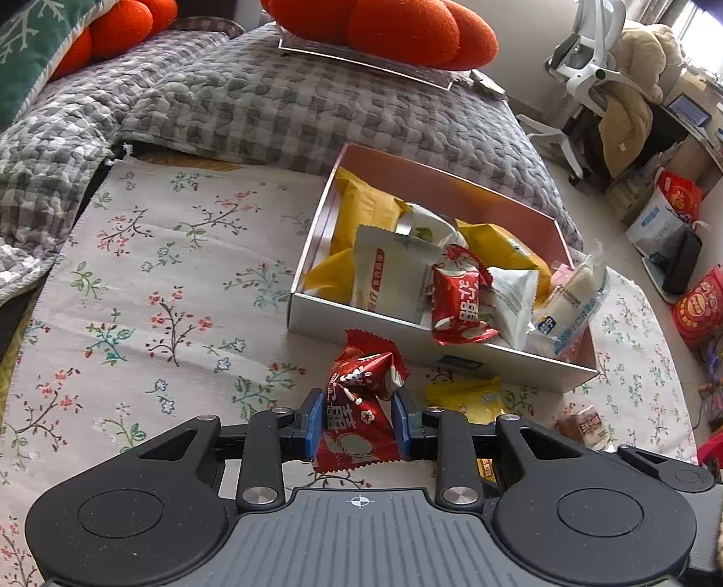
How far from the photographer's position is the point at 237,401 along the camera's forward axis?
0.642 ft

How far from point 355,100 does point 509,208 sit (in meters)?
0.202

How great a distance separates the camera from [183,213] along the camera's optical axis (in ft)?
0.869

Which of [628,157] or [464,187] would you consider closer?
[464,187]

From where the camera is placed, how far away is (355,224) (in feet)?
0.817

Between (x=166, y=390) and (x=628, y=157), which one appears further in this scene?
(x=628, y=157)

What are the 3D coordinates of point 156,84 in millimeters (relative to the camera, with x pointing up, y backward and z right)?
(240, -283, -230)

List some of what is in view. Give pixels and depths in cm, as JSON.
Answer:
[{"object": "floral cloth", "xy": [154, 281], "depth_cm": 22.4}, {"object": "red foil packet", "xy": [361, 409], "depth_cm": 12.8}]

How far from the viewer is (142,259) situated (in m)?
0.230

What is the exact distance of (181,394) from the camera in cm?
18.7

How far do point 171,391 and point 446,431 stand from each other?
0.575 feet

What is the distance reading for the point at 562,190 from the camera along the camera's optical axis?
1.356 m

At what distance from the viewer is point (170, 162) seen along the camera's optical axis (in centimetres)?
29.3

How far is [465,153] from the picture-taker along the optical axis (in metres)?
0.344

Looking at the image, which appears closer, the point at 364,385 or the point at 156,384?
the point at 364,385

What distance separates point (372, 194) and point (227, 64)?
0.858ft

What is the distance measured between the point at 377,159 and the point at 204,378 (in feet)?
0.834

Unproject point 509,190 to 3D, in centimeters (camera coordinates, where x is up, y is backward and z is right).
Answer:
(12.0, -35.5, 16.8)
